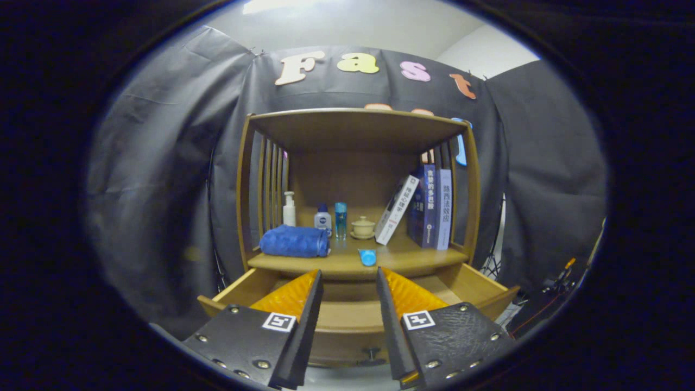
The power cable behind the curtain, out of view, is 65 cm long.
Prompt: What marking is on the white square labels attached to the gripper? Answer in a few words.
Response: Black-and-white square marker patterns

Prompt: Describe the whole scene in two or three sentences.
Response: A wooden cabinet with an open drawer stands in front of black sheeting decorated with colourful letters. Its shelf holds a rolled blue towel, a few bottles, a lidded cup and some books, one of them leaning. Two dark gripper fingers with orange pads reach in from the bottom of the view.

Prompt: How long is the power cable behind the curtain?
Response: The power cable behind the curtain is 65 cm long.

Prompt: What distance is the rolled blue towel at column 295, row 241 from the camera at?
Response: About 39.8cm.

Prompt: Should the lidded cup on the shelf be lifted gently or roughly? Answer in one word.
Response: Gently

